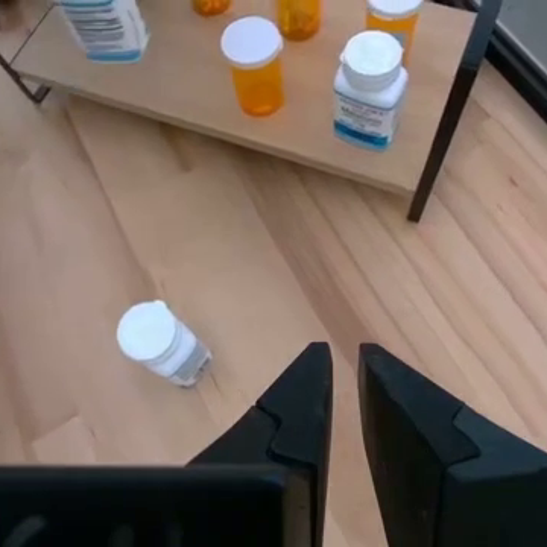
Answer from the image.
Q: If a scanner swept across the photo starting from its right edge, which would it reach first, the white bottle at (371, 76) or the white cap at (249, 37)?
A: the white bottle
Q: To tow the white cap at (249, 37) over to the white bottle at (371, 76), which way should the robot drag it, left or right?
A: right
